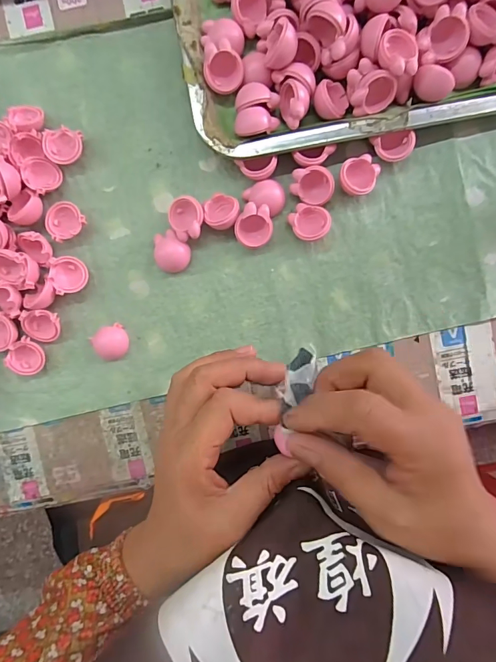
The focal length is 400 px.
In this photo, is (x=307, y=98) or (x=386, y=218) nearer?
(x=307, y=98)

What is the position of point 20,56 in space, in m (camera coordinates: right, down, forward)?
(-0.184, -0.222, 0.327)

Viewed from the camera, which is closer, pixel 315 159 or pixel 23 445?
pixel 315 159

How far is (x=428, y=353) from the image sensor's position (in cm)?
33.8

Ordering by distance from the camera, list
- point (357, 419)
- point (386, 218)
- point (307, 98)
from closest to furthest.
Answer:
point (357, 419)
point (307, 98)
point (386, 218)

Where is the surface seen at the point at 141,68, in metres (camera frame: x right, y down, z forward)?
(-0.086, -0.211, 0.325)

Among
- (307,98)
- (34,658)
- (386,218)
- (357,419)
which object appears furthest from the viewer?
(386,218)

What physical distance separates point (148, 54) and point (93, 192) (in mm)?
118

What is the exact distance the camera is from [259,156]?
310 mm

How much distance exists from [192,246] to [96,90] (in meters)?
0.146

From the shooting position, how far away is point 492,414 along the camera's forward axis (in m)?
0.342

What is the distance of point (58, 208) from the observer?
327mm

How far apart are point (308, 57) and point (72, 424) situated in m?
0.350

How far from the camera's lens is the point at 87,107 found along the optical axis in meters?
0.330

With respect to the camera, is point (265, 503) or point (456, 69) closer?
point (265, 503)

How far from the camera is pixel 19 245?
0.330 m

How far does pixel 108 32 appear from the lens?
32.4cm

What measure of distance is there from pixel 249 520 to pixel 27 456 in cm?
22.2

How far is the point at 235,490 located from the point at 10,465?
0.227 metres

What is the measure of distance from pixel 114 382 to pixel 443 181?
31.7cm

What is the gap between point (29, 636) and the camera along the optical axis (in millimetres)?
267

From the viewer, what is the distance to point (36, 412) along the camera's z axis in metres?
0.350

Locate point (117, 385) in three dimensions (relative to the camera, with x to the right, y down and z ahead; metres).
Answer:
(-0.111, 0.047, 0.346)
